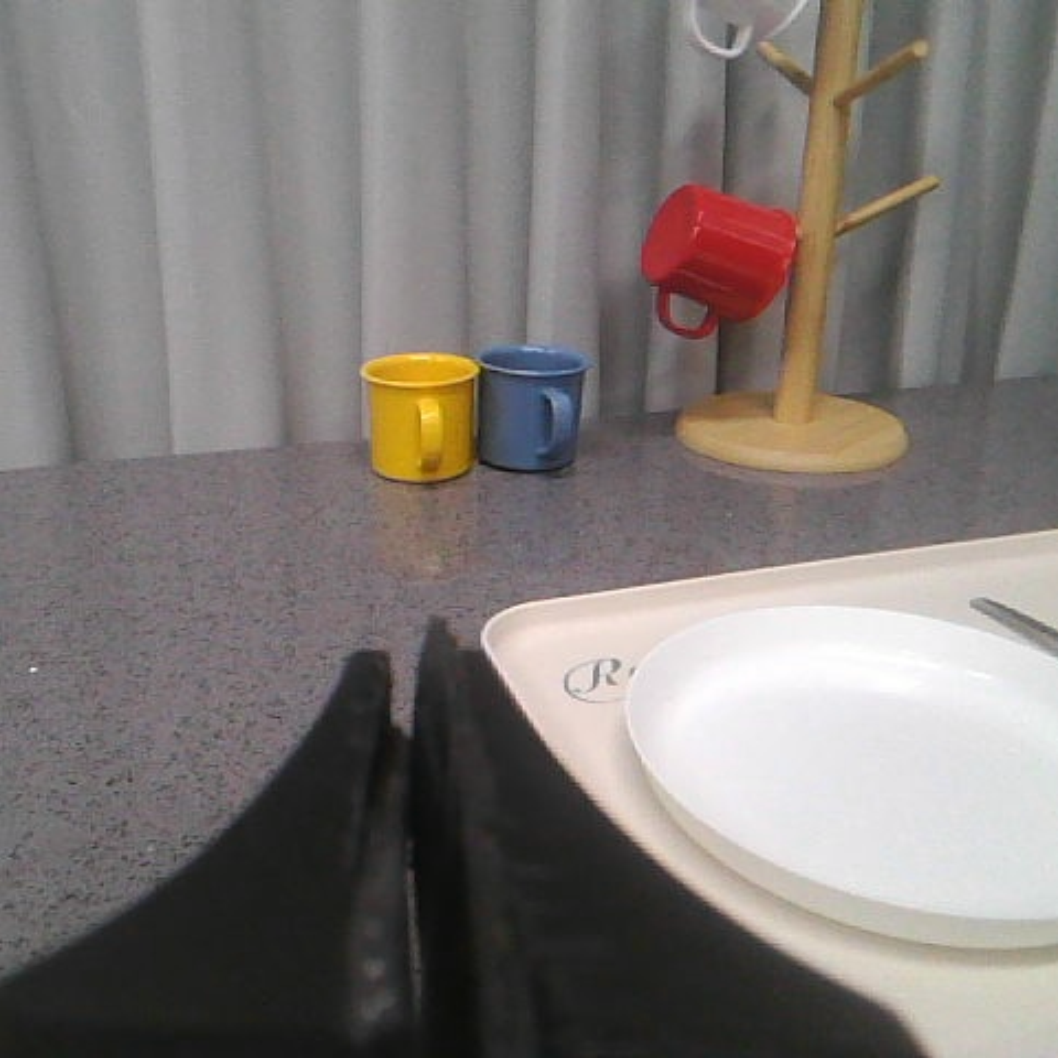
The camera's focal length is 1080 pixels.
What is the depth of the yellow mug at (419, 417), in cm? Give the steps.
Actual size ≈ 6.5 cm
Edges: (371, 417), (472, 417)
Size in pixels = 472 - 371 = 101 px
Distance = focal length × actual size / size in pixels = 1080 × 6.5 / 101 = 69.5 cm
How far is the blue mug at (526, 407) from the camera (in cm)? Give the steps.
Actual size ≈ 6.7 cm
Edges: (481, 407), (580, 407)
Size in pixels = 580 - 481 = 99 px
Distance = focal length × actual size / size in pixels = 1080 × 6.7 / 99 = 73.1 cm
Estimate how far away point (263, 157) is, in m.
0.709
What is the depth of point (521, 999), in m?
0.064
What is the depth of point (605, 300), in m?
0.805
